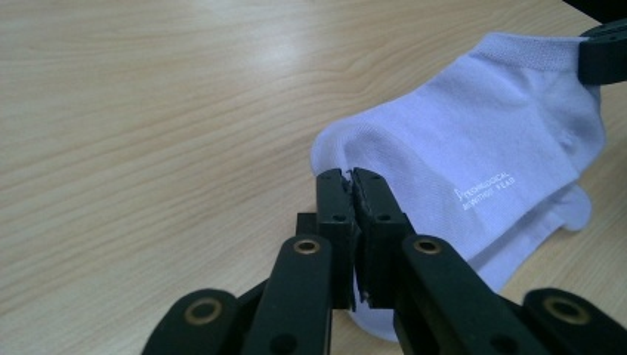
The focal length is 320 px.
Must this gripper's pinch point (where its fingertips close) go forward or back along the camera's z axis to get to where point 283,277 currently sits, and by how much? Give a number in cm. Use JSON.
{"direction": "back", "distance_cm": 5.3}

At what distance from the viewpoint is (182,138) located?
19.5 cm

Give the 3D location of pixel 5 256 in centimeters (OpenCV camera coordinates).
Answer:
(-14.0, 3.6, 14.5)

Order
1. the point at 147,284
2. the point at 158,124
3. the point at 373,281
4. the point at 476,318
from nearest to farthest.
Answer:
1. the point at 476,318
2. the point at 373,281
3. the point at 147,284
4. the point at 158,124

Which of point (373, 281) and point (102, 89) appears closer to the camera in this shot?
point (373, 281)

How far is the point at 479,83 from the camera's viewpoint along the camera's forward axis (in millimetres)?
165

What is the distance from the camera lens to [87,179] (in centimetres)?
17.1

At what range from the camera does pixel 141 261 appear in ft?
0.50

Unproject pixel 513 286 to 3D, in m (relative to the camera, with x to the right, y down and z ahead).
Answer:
(0.108, 0.059, 0.172)

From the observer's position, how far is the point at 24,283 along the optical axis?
14.0 cm

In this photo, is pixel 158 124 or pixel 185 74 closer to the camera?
pixel 158 124

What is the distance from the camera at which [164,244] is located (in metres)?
0.16

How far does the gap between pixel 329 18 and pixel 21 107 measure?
239 mm

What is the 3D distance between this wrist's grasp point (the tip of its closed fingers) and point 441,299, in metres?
0.06

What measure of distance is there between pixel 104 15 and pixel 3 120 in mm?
116

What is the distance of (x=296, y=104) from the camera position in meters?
0.23

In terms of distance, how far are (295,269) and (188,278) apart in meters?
0.11

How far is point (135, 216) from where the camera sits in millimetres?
164

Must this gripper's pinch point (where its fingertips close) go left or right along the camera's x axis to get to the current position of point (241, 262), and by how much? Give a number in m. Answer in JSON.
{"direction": "left", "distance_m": 0.045}

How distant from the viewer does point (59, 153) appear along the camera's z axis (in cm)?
17.7

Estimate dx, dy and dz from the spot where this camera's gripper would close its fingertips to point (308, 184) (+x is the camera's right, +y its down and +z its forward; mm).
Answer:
(-13, -4, 77)

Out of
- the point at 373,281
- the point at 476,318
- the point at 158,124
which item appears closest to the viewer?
the point at 476,318

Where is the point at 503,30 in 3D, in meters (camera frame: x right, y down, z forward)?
(0.197, -0.153, 0.330)

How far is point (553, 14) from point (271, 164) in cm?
39.4

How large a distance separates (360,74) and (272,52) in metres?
0.07

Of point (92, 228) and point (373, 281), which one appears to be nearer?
point (373, 281)

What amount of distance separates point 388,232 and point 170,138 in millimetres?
163
